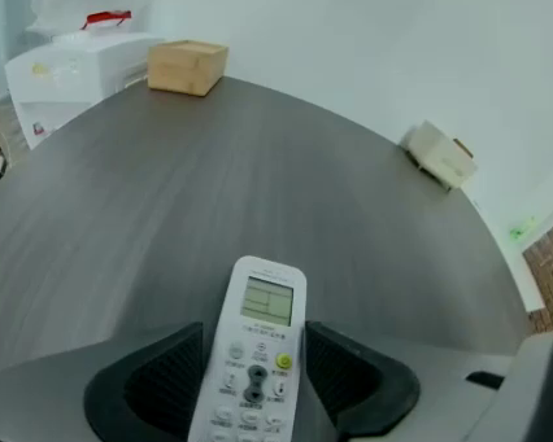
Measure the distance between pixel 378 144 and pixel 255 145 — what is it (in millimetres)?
419

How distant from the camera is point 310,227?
0.628 feet

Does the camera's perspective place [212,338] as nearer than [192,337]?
No

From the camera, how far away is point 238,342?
0.282 feet

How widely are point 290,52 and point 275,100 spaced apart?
0.536 feet

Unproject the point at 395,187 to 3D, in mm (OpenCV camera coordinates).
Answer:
(228, -65, 350)

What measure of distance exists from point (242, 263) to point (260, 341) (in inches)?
1.73

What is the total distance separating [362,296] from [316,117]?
0.436m

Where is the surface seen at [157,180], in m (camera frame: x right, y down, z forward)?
(-0.109, -0.039, 0.161)

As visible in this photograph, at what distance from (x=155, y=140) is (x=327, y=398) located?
273mm

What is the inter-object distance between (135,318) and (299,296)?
9.8cm

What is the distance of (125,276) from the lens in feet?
0.332

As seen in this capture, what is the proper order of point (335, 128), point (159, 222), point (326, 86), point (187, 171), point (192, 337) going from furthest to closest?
point (326, 86)
point (335, 128)
point (187, 171)
point (159, 222)
point (192, 337)

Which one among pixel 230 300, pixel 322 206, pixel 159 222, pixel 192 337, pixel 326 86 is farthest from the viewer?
pixel 326 86

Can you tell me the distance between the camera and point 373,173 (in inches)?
13.79

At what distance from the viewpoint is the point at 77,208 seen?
0.112 meters

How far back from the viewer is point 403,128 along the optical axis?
0.590 m

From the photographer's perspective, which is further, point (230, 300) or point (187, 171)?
point (187, 171)

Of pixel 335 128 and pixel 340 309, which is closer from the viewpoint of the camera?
pixel 340 309

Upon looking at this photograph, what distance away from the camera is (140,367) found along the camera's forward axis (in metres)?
0.040

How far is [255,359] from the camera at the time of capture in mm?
83

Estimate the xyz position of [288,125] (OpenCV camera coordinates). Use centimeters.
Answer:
(2.6, -18.2, 35.3)

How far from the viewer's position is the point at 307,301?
0.139 metres
